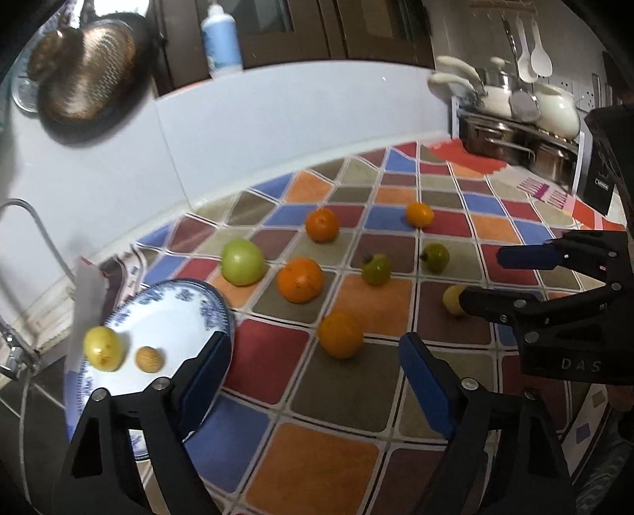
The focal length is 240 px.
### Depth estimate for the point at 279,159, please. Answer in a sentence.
The camera is 41.0 centimeters from the point at 279,159.

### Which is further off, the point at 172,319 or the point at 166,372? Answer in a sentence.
The point at 172,319, it's more distant.

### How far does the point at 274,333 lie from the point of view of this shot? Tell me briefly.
About 20.4 centimeters.

